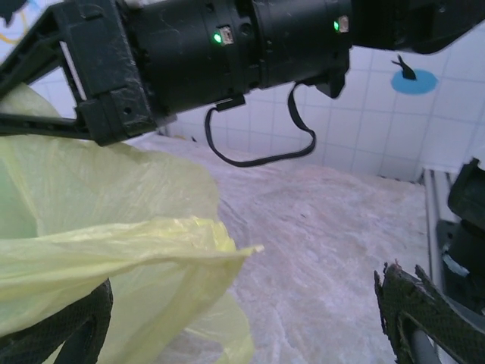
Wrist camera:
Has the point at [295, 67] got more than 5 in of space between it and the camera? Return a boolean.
true
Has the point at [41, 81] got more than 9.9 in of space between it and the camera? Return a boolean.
true
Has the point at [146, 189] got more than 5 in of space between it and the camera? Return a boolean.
true
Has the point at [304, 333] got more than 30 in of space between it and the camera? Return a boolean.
false
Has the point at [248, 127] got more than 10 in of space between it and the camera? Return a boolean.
true
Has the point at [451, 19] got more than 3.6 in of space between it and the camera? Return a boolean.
true
